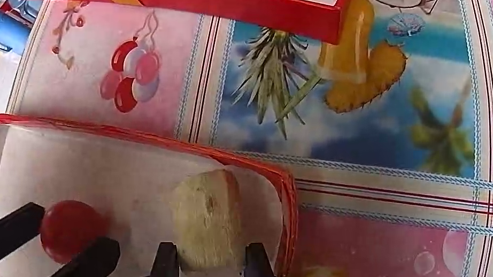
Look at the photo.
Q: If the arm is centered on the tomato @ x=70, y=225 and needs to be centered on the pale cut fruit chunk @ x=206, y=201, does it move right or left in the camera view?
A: right
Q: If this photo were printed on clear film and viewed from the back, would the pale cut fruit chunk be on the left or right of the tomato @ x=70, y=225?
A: left
